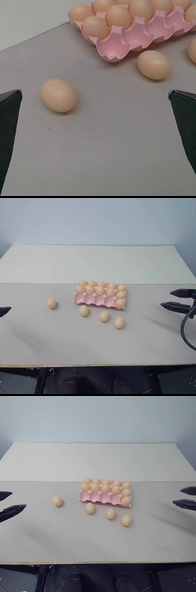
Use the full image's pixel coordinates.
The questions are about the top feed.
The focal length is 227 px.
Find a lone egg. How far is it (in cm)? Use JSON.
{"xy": [59, 95], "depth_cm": 26.5}
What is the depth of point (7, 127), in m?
0.082
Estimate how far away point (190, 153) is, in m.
0.087
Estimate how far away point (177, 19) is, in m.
0.372
